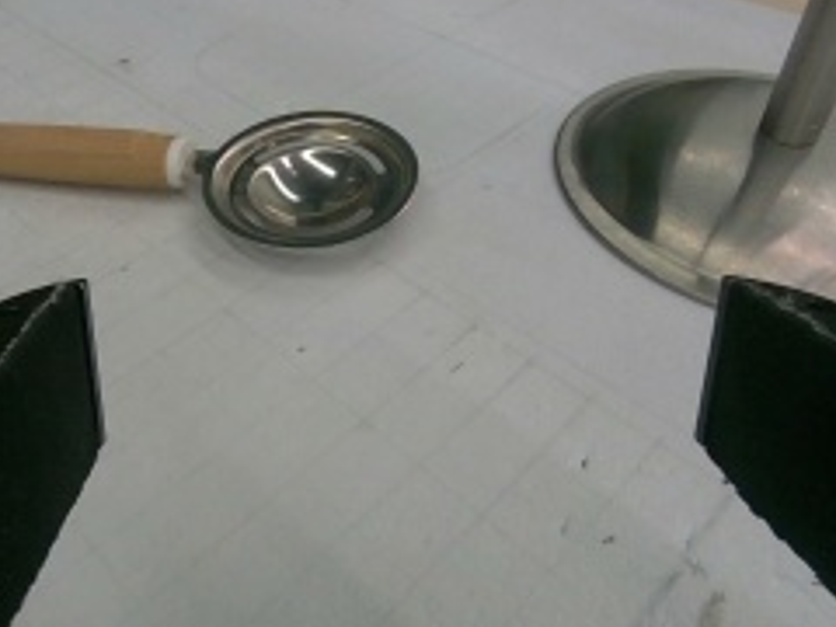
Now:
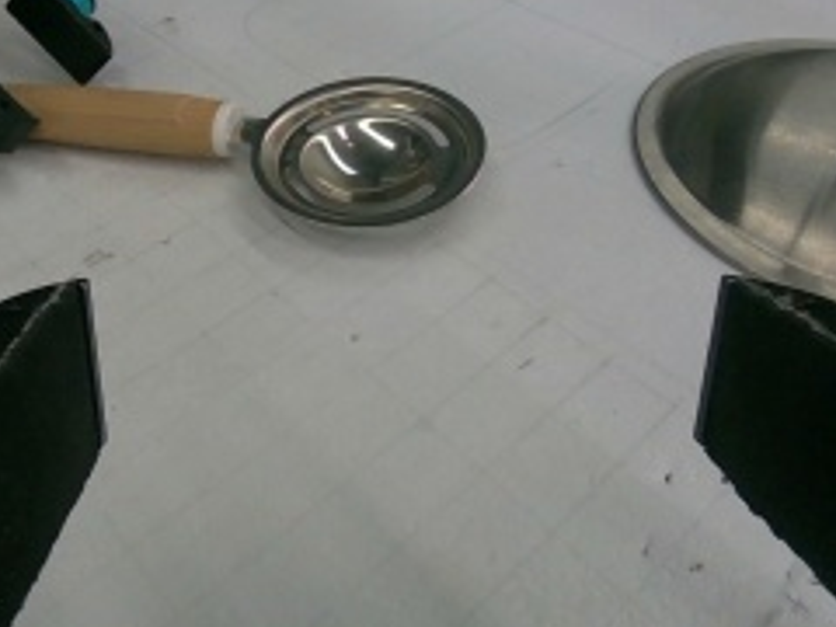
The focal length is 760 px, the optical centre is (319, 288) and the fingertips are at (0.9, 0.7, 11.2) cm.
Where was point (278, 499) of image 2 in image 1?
[232, 497]
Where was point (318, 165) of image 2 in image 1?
[266, 193]
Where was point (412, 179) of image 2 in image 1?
[352, 203]
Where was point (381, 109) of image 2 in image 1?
[323, 140]
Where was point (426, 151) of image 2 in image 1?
[364, 177]
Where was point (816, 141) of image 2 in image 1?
[714, 160]
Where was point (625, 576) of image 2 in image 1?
[545, 550]
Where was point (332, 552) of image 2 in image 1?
[282, 542]
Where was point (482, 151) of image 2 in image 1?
[415, 176]
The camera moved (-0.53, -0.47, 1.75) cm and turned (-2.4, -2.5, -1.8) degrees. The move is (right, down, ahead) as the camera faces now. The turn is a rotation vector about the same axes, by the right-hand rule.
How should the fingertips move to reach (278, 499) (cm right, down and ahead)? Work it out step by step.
Match in image 1: (232, 497)
Lens distortion: small
Without the rotation = (232, 497) rotated by (2.4, 2.5, 1.8) degrees = (260, 460)
Parallax in y = 460 − 499 = -39 px
Pixels from centre = 460 − 288 = 172 px
Depth = (focal length × move down − pixels from centre × move ahead) / parallax = (760 × (-0.47) − 172 × 1.75) / (-39) = (-357.2 − 301) / (-39) = -658.2 / (-39) = 16.9 cm
Right of the camera = (x − centre x) × depth / focal length = (278 − 319) × 16.9 / 760 = -0.9 cm
Down from the camera = (y − centre y) × depth / focal length = (499 − 288) × 16.9 / 760 = 4.7 cm
From the fingertips = (right, down, depth) − fingertips = (-0.9, 4.7, 16.9) − (0.9, 0.7, 11.2) = (-1.8, 4.0, 5.7) cm
Between the fingers? no
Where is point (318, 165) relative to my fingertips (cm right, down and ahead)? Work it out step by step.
Match in image 1: (266, 193)
Lens distortion: small
Without the rotation = (266, 193) rotated by (2.4, 2.5, 1.8) degrees = (303, 160)
Parallax in x = 303 − 318 = -15 px
Pixels from centre = 303 − 319 = -16 px
Depth = (focal length × move right − pixels from centre × move ahead) / parallax = (760 × (-0.53) − (-16) × 1.75) / (-15) = (-402.8 − (-28)) / (-15) = -374.8 / (-15) = 25.0 cm
Right of the camera = (x − centre x) × depth / focal length = (318 − 319) × 25.0 / 760 = 0.0 cm
Down from the camera = (y − centre y) × depth / focal length = (165 − 288) × 25.0 / 760 = -4.0 cm
From the fingertips = (right, down, depth) − fingertips = (0.0, -4.0, 25.0) − (0.9, 0.7, 11.2) = (-0.9, -4.7, 13.8) cm
Between the fingers? no
